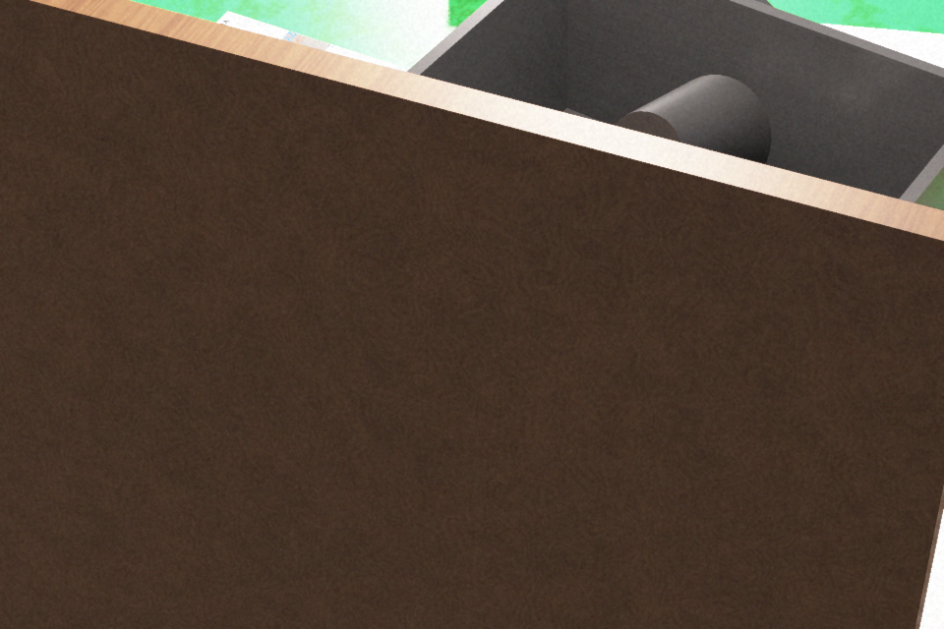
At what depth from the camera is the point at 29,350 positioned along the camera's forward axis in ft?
4.296

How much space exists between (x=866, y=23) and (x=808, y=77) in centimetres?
28.9

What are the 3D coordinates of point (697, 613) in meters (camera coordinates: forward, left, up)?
(1.203, -0.128, -0.169)

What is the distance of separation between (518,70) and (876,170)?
0.968 ft

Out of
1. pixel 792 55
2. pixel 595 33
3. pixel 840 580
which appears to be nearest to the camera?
pixel 840 580

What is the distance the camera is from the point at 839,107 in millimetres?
1636

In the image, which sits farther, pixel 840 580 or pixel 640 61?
pixel 640 61

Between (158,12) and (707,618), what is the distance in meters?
0.453

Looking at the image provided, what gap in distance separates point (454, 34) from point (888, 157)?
347 millimetres

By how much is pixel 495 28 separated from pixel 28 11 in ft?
1.959

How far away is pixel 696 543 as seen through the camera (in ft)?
3.816

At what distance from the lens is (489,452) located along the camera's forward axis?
3.894 ft

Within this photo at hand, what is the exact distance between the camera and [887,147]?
5.353ft

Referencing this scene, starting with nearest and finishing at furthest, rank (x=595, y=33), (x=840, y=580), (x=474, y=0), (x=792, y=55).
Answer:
(x=840, y=580) < (x=792, y=55) < (x=595, y=33) < (x=474, y=0)

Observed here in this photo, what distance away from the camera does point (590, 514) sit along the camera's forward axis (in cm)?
118.5

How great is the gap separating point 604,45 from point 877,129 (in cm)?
24.6

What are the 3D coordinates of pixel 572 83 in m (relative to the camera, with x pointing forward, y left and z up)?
(1.790, -0.085, 0.195)

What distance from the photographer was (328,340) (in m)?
1.182

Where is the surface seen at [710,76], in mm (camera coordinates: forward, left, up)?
(1594, -179, 179)

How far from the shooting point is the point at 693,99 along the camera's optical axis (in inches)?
60.59

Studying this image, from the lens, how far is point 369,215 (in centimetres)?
110.1

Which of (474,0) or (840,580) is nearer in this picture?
(840,580)
